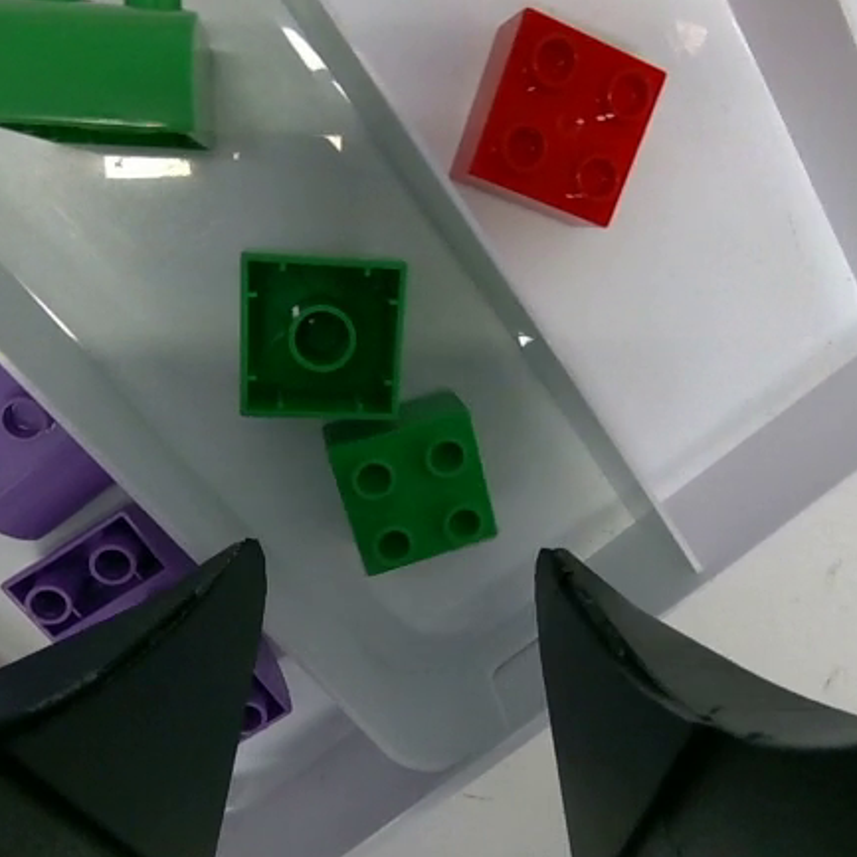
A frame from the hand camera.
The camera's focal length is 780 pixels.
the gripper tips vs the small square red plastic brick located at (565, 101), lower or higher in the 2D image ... lower
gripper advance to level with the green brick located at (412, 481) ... 2.2 cm
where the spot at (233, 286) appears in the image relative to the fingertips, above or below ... above
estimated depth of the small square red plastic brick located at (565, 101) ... 14.9 cm
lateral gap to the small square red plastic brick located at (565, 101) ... right: 3.1 cm
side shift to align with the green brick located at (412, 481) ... right: 0.2 cm
